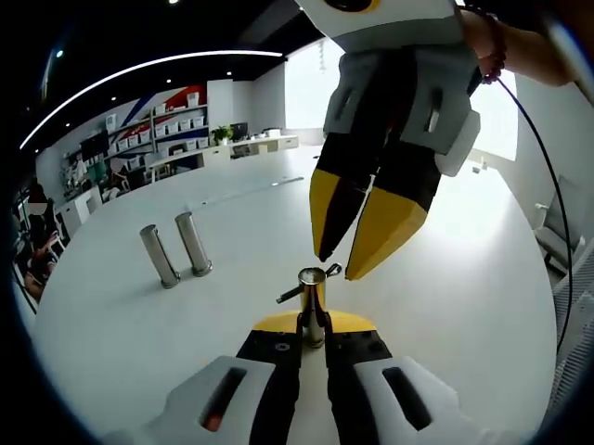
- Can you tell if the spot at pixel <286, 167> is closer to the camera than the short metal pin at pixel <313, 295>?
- No.
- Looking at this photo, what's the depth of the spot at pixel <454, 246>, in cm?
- Somewhere near 20.7 cm.
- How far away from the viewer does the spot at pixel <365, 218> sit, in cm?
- Estimated at 8.1 cm.
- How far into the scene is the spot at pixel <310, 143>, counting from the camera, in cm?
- Depth: 352.1 cm.
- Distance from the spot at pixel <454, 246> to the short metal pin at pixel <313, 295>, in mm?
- approx 221 mm
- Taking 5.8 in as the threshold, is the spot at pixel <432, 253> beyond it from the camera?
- Yes.
